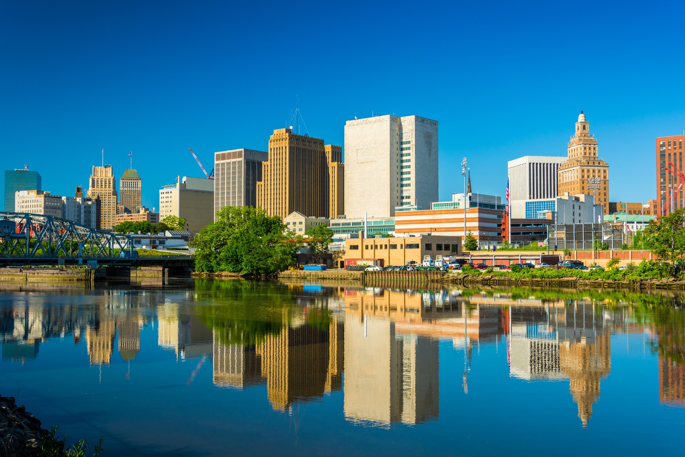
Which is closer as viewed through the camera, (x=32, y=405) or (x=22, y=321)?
(x=32, y=405)

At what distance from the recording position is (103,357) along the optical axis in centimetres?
3644

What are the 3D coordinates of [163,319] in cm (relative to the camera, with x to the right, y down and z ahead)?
(-1647, 836, 5584)

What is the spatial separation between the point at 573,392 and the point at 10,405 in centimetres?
2364

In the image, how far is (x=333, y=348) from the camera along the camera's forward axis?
128 feet

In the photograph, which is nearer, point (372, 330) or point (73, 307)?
point (372, 330)

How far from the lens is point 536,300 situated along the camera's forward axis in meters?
74.6

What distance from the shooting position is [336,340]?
42281 mm

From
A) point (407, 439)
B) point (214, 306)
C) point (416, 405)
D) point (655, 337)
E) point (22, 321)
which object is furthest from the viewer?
point (214, 306)

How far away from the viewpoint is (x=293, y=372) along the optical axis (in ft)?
104

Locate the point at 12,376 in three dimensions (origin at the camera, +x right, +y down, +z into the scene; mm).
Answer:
(-16859, 7577, 31016)

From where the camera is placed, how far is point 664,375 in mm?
31688

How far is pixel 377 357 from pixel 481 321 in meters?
19.1

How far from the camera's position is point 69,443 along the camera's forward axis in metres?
20.4

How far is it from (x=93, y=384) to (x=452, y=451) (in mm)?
18160

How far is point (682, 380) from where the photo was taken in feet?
99.3

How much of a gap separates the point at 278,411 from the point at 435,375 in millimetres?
9850

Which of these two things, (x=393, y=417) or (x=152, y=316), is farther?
(x=152, y=316)

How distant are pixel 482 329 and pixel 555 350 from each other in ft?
31.5

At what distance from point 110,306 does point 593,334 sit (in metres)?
50.7

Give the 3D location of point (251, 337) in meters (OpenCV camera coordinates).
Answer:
(-6.53, 7.84, 43.50)

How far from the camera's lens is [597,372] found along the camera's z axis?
32469 mm

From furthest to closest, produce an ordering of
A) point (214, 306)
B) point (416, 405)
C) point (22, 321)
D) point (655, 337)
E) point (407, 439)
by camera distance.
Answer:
point (214, 306)
point (22, 321)
point (655, 337)
point (416, 405)
point (407, 439)
